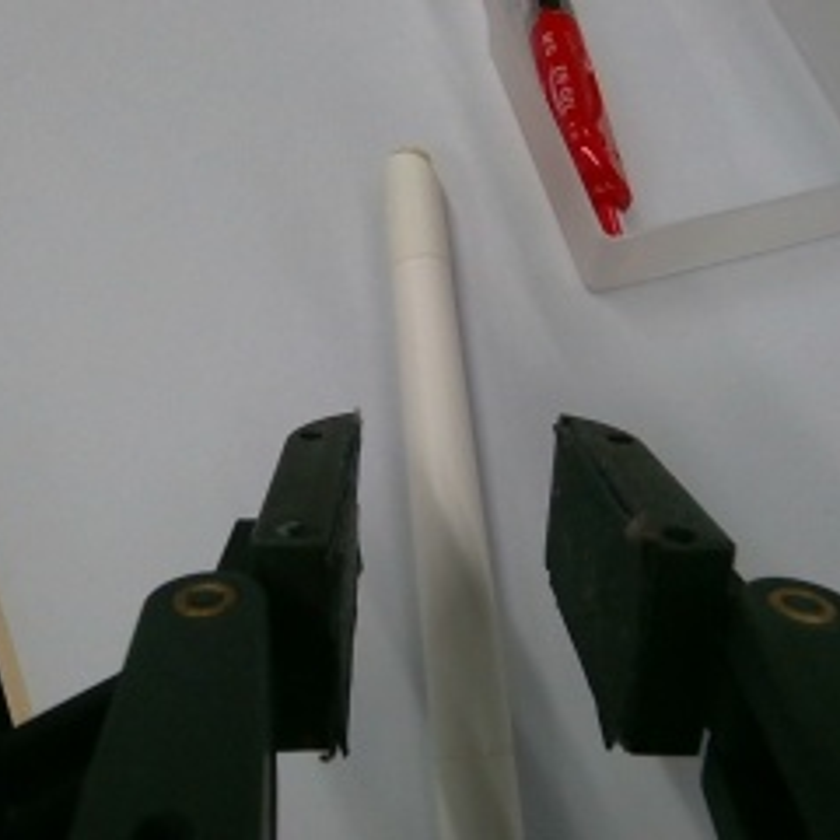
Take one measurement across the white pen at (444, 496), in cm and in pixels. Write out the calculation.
Actual span ≈ 1.3 cm
Endpoints: (412, 500), (482, 492)
Apparent span = √((482 − 412)² + (500 − 492)²) = 70 px
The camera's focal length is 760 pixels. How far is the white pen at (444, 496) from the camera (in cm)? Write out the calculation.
Distance from the camera = focal length × actual span / apparent span = 760 × 1.3 / 70 = 14.1 cm
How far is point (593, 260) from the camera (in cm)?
15.2
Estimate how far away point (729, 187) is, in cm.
16.4
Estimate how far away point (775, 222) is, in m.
0.15
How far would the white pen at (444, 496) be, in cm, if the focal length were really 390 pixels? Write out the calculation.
Distance from the camera = focal length × actual span / apparent span = 390 × 1.3 / 70 = 7.2 cm
